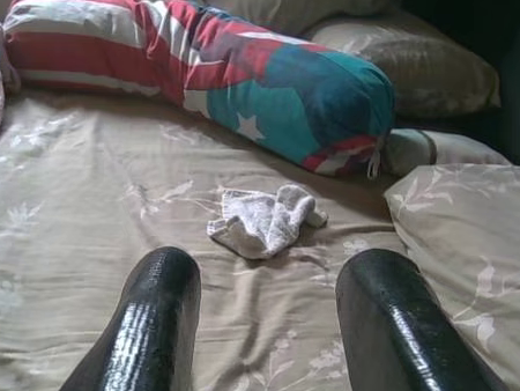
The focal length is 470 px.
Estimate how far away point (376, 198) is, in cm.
79.8
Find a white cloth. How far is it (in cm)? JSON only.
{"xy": [262, 220], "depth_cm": 70.6}
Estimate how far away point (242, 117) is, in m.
0.846
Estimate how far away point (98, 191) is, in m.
0.742
